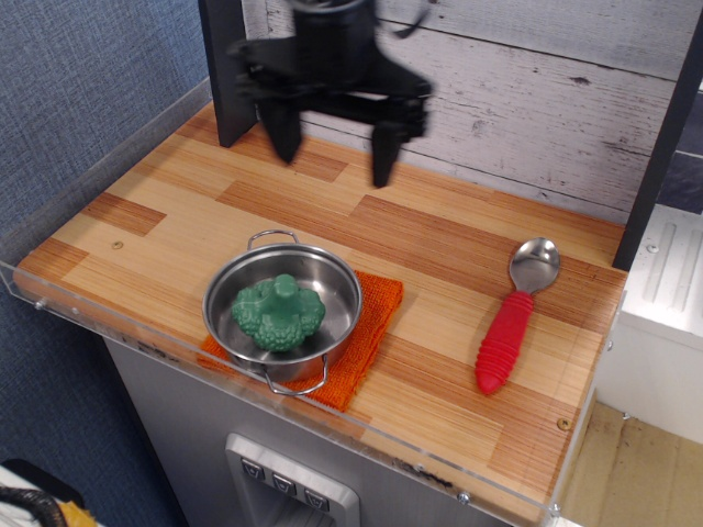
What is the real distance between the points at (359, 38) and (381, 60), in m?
0.022
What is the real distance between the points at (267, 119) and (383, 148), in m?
0.065
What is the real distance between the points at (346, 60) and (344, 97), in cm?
3.6
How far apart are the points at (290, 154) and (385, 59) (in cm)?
8.3
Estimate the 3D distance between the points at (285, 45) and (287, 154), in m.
0.062
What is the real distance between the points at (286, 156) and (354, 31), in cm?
9.6
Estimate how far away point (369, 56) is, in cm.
33.7
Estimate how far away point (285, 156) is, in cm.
37.8
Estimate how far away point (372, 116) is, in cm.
34.2
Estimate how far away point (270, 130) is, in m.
0.363
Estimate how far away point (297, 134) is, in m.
0.388
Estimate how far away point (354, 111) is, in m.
0.344
